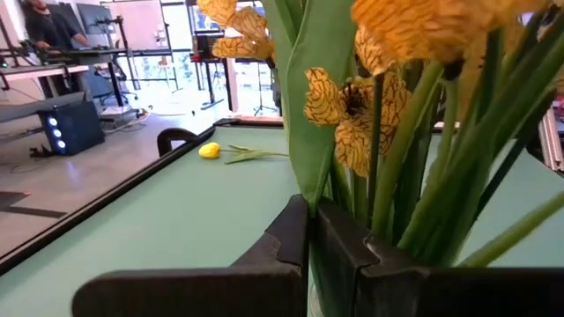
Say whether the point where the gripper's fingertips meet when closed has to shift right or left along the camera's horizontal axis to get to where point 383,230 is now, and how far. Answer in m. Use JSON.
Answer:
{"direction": "right", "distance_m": 0.025}

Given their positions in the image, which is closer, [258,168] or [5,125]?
[258,168]

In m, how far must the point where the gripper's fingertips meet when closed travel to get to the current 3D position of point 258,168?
0.459

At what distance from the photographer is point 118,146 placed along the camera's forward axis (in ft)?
10.563

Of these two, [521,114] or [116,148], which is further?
[116,148]

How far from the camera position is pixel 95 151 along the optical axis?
3.125 metres

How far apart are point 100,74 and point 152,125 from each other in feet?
3.315

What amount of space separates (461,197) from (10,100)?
12.888 feet

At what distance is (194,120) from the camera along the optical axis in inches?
158.38

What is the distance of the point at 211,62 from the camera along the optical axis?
13.742ft

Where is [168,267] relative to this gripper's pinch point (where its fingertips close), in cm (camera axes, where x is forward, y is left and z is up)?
(21.9, 14.4, -10.4)

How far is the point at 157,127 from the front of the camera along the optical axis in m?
3.805

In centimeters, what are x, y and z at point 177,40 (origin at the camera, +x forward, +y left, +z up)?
(470.0, 177.7, 200.8)

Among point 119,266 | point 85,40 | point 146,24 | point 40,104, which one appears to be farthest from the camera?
point 146,24

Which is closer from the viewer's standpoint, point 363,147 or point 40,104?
point 363,147

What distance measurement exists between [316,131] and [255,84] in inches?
178.85

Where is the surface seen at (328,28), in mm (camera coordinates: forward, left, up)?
(88, -13, 41)

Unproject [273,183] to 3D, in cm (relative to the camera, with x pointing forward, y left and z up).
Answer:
(50.7, 2.0, -4.0)

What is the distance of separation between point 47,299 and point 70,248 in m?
0.083

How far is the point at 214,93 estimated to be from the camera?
15.393 ft

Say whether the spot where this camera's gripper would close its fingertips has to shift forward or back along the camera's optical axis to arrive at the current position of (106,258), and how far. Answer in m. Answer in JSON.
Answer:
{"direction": "forward", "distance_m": 0.236}

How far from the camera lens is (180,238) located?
0.376m

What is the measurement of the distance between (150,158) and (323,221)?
3143mm

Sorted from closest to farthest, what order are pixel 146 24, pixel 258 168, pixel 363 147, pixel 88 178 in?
1. pixel 363 147
2. pixel 258 168
3. pixel 88 178
4. pixel 146 24

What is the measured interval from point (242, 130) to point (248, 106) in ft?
12.710

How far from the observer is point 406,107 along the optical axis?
0.291 ft

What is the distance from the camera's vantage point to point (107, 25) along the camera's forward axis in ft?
11.715
